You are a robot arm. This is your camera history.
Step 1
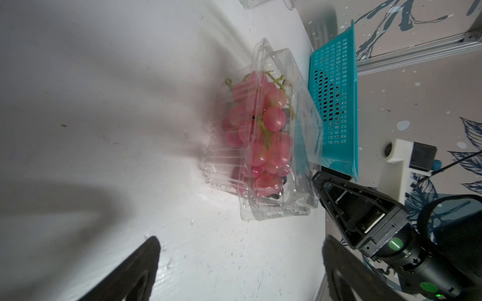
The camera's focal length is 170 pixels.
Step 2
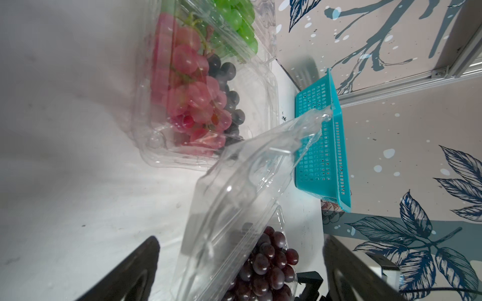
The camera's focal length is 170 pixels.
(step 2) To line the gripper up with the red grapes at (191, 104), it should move 37 millimetres left and 57 millimetres up.
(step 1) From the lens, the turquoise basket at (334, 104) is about 392 millimetres away.
